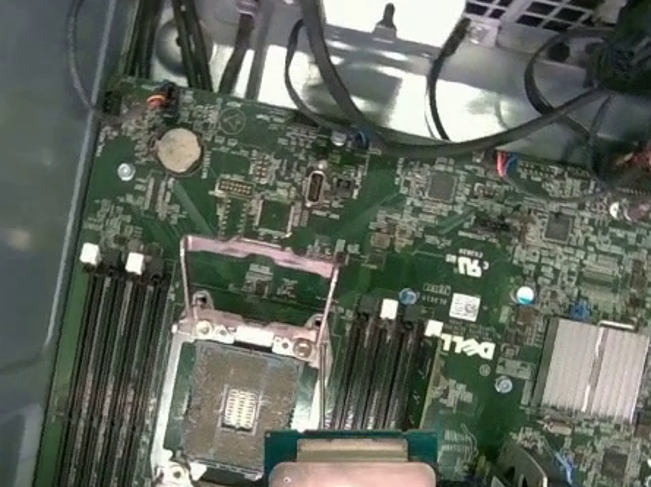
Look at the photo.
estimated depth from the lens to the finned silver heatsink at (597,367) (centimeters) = 27
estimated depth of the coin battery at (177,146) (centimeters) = 27
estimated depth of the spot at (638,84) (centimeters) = 22
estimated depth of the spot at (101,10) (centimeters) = 26
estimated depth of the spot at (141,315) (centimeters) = 27
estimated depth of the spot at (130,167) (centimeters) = 27
